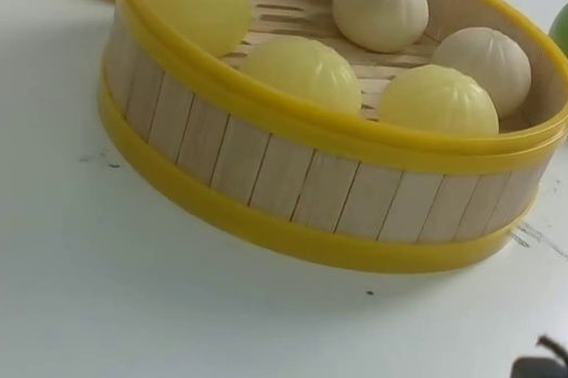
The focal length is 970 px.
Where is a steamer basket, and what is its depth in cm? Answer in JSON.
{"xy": [348, 191], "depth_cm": 38.6}
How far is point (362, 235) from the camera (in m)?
0.400
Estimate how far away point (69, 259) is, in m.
0.363
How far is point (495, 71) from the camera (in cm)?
46.9
